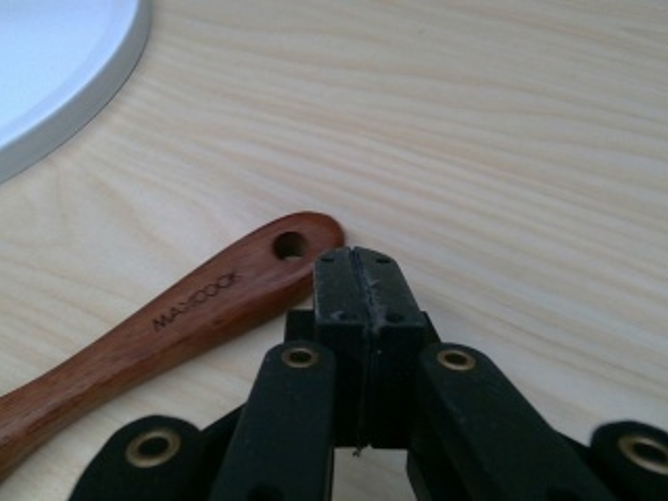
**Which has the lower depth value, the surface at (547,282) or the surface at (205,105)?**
The surface at (547,282) is closer.

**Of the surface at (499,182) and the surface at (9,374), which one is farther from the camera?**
The surface at (499,182), it's more distant.

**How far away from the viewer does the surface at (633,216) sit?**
Looks like 150 mm.

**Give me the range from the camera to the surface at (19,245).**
Estimated at 139 mm.

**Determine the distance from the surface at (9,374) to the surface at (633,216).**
Roughly 192 mm.

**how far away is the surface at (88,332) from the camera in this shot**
Roughly 125 mm.

